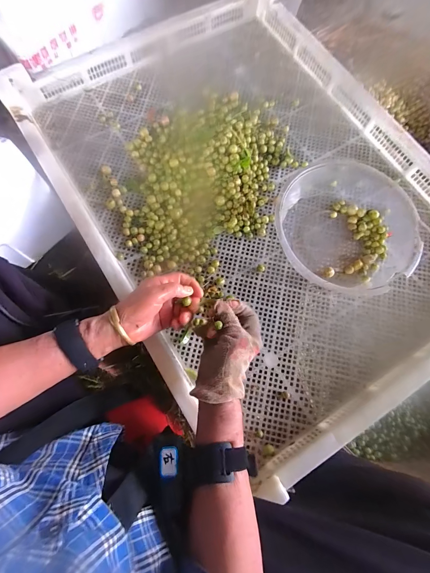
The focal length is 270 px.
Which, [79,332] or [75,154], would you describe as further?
[75,154]

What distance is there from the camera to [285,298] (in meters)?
0.47

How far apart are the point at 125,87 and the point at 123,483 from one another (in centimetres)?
75.2

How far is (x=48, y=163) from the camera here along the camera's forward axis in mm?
511

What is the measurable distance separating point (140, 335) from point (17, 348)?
135mm

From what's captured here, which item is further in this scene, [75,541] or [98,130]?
[98,130]

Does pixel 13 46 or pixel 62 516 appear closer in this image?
pixel 62 516

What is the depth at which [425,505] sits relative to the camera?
299mm

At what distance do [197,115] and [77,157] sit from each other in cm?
26.3

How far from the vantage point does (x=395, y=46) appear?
817 millimetres

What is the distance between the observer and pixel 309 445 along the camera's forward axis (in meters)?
0.36

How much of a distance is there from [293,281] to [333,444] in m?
0.26

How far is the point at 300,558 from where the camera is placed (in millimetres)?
267

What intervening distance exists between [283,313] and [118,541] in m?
0.36

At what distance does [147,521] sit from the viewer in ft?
0.81

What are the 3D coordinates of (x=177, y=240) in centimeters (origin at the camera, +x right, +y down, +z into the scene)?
(-6.8, -8.0, 49.6)

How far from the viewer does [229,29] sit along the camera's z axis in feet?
2.31

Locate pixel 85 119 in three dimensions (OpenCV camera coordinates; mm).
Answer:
(-278, -356, 611)

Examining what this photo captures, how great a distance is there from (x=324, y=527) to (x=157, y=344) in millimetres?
292

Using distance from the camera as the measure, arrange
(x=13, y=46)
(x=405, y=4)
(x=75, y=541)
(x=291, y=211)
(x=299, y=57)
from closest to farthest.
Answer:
(x=75, y=541) → (x=291, y=211) → (x=299, y=57) → (x=13, y=46) → (x=405, y=4)

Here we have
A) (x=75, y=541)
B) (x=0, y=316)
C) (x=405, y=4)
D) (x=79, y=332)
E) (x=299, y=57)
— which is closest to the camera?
(x=75, y=541)

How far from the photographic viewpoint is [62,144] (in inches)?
22.73

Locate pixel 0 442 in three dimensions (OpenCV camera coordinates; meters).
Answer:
(-0.235, 0.172, 0.281)
